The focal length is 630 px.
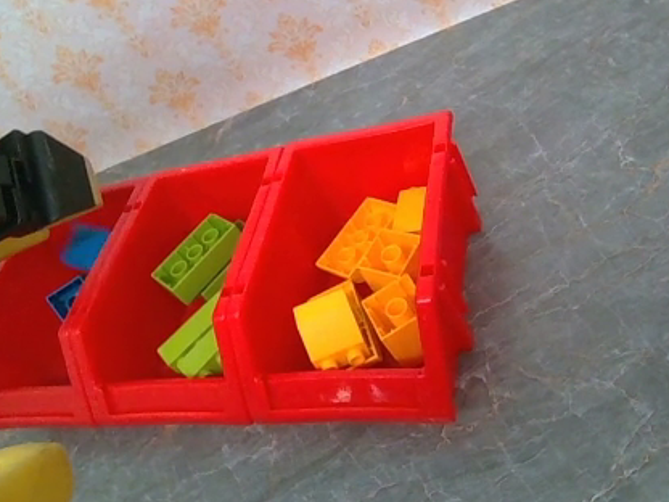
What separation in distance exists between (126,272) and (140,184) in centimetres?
7.5

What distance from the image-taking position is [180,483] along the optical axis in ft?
1.310

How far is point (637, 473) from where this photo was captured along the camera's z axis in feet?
0.929

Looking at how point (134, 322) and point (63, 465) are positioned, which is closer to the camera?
point (63, 465)

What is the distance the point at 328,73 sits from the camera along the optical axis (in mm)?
654

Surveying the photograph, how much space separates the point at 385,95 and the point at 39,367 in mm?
365

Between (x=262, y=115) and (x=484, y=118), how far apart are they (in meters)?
0.244

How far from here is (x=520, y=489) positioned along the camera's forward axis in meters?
0.304

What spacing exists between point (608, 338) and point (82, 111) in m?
0.583

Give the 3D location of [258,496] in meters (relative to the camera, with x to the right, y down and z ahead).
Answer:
(-0.043, 0.141, 0.369)

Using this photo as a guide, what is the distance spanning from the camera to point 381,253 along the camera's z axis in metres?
0.394

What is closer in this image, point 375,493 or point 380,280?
point 375,493

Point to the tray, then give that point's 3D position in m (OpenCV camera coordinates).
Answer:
(349, 395), at (0.009, 0.076, 0.332)

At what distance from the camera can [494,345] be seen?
14.12 inches

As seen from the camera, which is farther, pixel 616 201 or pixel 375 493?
pixel 616 201

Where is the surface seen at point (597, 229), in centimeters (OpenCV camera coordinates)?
(16.2, -1.3, 37.5)

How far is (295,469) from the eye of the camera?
0.369 metres

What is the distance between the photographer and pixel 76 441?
1.520 feet
